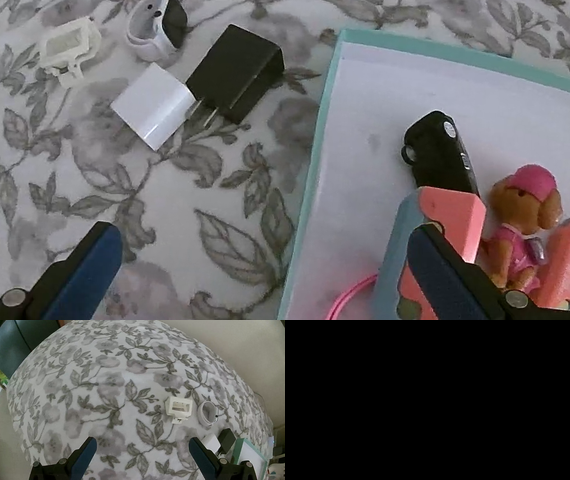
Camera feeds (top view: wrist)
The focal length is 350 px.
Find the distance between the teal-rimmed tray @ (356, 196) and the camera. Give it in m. That's 0.189 metres.
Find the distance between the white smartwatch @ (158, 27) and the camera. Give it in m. That's 0.231 metres.
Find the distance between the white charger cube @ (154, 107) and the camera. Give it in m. That's 0.203 metres.
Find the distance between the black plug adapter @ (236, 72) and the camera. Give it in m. That's 0.208 metres.
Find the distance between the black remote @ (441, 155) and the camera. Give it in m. That's 0.165 metres.
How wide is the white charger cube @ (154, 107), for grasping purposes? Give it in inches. 1.6 inches
